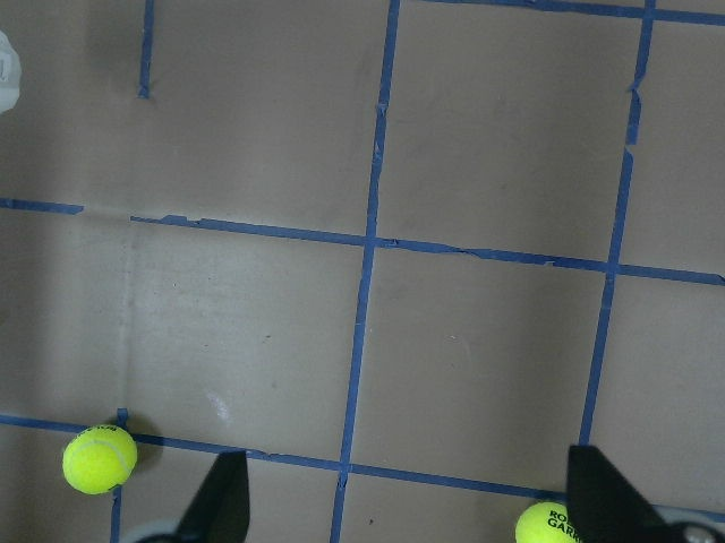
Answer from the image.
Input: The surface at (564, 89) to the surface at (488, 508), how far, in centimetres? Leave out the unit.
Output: 43
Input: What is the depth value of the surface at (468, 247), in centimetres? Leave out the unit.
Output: 52
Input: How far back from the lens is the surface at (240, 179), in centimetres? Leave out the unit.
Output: 53
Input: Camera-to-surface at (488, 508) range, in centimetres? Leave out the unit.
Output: 54
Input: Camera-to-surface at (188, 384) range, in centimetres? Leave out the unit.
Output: 55
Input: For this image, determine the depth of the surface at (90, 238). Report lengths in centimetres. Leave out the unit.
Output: 55
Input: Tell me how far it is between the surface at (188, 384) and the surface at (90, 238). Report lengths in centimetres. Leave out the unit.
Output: 18
